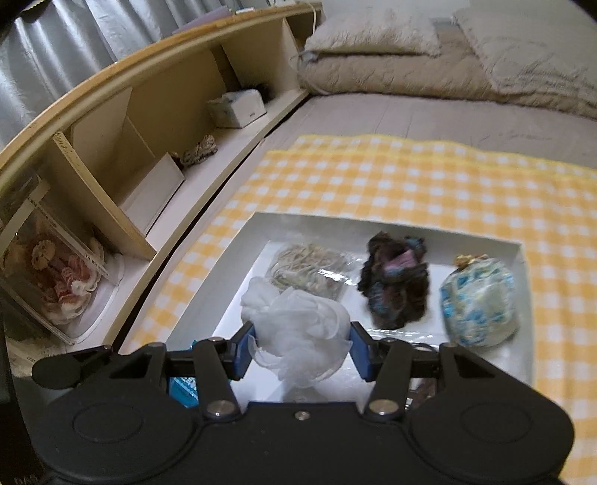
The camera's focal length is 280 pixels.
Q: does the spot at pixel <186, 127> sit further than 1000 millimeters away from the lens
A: No
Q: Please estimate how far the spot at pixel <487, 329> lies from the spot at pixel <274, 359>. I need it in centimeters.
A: 17.8 centimeters
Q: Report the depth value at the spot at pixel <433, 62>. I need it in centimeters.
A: 52.4 centimeters
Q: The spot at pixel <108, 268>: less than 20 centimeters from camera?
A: No
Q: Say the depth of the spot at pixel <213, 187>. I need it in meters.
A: 0.476 meters
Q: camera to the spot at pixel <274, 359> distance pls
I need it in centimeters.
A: 11.9 centimeters
